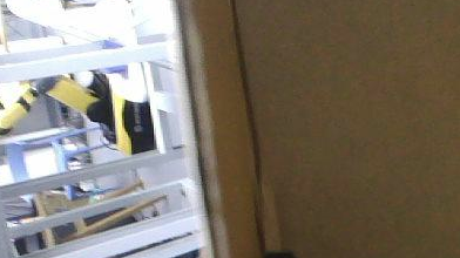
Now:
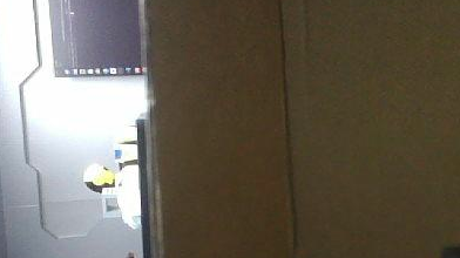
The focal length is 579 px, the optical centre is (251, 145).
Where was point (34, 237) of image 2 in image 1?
out of view
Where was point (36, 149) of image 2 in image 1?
out of view
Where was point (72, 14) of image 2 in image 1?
out of view
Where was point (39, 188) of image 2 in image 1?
out of view
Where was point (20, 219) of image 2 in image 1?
out of view
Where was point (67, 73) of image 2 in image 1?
out of view
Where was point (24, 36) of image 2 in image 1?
out of view
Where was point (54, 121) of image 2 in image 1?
out of view
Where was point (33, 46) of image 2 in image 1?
out of view
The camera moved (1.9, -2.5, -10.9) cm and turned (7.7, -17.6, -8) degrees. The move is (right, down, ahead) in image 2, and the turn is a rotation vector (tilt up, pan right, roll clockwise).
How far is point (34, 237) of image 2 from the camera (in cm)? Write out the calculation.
Match in image 1: out of view, so can't triangulate
Depth by eye ≈ 538.9 cm
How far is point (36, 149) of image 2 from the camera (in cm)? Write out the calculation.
Match in image 1: out of view, so can't triangulate
Depth by eye ≈ 524.9 cm
